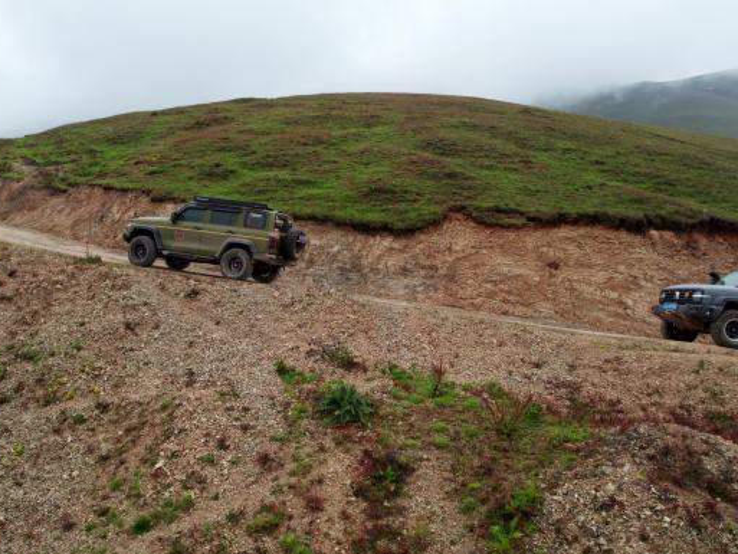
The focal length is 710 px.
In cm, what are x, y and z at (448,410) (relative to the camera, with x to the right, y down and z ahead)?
(140, 238, 1272)

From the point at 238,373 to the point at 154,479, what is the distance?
9.93ft

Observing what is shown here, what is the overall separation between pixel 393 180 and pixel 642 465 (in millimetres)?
24347

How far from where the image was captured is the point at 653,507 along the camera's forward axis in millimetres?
9567

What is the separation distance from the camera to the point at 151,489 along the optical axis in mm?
11202

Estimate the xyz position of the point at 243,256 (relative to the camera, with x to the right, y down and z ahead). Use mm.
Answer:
(-3486, -561, 19611)

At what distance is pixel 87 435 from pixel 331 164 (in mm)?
25548

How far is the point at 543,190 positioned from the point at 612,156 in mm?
10451

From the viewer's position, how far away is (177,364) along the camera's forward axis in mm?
14478

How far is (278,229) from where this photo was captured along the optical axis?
777 inches

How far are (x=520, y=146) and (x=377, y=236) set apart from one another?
1702 cm

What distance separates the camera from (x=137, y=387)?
14.0m

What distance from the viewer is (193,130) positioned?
47.0 m

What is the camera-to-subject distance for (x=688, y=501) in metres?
9.73

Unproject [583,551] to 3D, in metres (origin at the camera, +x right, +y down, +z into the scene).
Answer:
(2.71, 3.49, 9.16)

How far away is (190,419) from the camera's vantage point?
1252 centimetres

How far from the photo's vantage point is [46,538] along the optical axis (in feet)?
35.3

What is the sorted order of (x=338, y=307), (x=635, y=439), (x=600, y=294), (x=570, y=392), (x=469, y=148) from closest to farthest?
(x=635, y=439), (x=570, y=392), (x=338, y=307), (x=600, y=294), (x=469, y=148)

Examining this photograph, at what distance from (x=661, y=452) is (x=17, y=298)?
1527cm

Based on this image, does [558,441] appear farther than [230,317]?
No

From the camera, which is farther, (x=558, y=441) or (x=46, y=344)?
(x=46, y=344)

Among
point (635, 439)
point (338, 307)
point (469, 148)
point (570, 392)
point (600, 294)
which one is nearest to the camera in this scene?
point (635, 439)

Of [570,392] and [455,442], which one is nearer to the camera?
[455,442]
